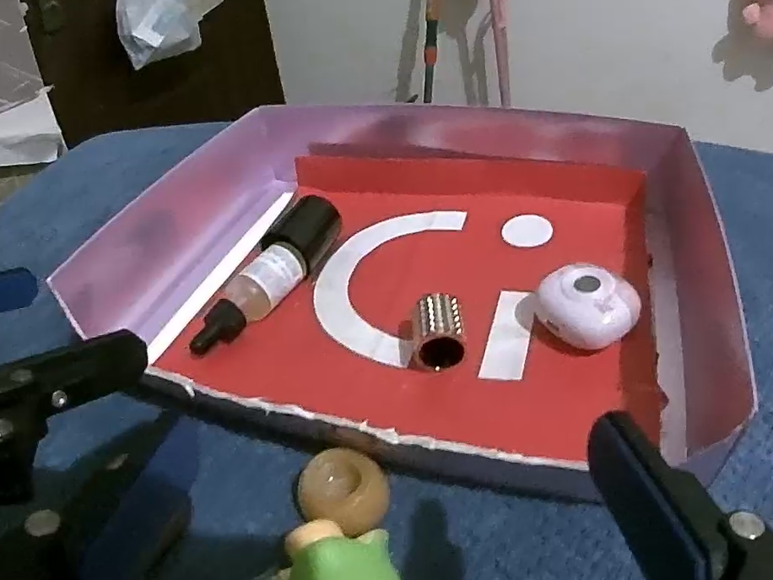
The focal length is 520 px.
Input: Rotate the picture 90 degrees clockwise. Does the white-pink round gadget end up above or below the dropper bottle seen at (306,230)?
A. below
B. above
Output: A.
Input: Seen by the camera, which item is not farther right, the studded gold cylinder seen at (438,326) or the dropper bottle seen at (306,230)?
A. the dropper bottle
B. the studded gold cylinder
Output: A.
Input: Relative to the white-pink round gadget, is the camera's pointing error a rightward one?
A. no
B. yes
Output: A.
